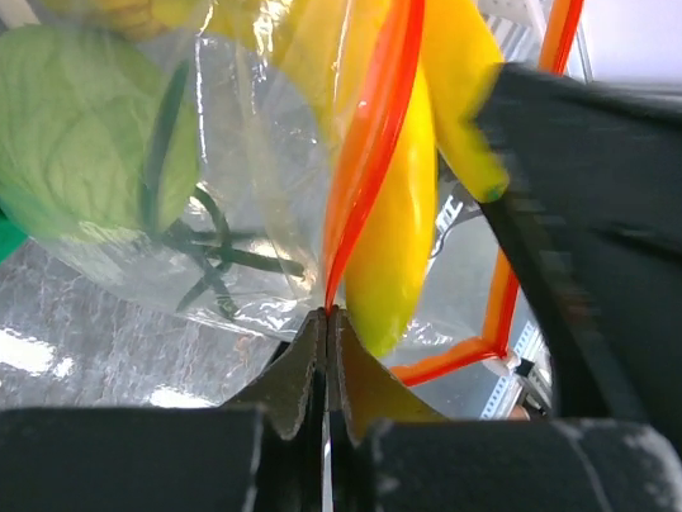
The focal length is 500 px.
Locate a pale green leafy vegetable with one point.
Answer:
[74, 141]

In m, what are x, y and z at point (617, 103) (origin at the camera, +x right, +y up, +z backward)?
(0.053, 0.029, -0.095)

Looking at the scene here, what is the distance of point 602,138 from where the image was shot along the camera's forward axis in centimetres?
9.5

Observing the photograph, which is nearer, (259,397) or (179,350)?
(259,397)

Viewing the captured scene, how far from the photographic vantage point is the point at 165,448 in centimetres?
3.2

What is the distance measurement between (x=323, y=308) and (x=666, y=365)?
0.284 feet

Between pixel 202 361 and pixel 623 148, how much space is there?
1.106 ft

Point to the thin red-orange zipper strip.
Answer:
[379,141]

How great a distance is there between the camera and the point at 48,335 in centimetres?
28.8

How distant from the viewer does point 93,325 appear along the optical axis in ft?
1.005

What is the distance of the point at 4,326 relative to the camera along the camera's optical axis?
0.885ft

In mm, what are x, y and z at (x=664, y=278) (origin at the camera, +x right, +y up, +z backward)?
(58, -4, -89)

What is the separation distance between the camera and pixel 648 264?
9.0 cm

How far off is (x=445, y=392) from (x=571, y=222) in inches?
24.46

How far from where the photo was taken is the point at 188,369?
366mm

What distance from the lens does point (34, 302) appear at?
0.912 feet

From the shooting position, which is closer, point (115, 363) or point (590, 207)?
point (590, 207)

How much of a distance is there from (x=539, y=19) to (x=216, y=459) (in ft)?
1.439

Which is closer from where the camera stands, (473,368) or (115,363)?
(115,363)
